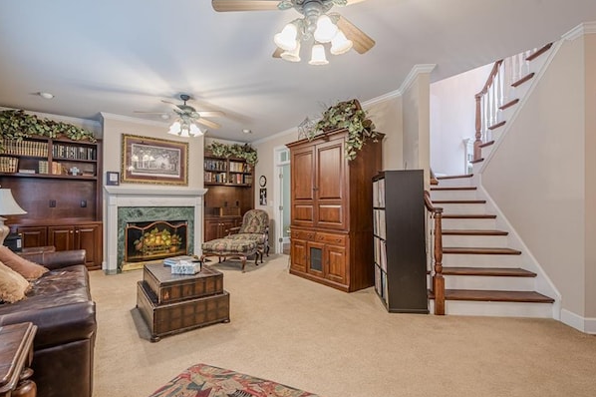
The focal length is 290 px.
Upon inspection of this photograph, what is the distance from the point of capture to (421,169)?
3.31 meters

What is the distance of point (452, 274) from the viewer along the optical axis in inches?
123

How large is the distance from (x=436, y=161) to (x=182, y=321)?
504 cm

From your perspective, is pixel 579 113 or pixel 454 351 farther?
pixel 579 113

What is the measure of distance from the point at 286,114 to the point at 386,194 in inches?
105

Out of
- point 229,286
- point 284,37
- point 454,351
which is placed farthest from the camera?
point 229,286

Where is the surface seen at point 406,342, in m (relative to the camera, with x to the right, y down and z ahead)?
(0.89, 1.18, 2.37)

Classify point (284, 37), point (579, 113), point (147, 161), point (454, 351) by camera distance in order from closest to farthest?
point (284, 37)
point (454, 351)
point (579, 113)
point (147, 161)

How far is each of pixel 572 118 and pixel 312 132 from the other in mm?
2847

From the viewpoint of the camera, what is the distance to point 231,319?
9.29ft

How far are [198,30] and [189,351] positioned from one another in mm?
2712

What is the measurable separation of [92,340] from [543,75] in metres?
4.50

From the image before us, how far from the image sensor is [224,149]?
6639 millimetres

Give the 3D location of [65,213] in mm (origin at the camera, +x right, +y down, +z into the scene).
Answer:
(-4075, 269, 5062)

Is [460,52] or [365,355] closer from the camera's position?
[365,355]

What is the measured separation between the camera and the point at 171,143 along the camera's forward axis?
18.4 feet

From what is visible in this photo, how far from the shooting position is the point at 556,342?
7.68 ft

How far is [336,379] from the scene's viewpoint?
188 cm

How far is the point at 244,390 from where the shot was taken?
114cm

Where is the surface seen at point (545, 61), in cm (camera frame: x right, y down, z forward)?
(256, -142, 295)

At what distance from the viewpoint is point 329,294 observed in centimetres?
365

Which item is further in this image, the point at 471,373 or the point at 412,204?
the point at 412,204

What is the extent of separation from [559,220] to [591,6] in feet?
6.04
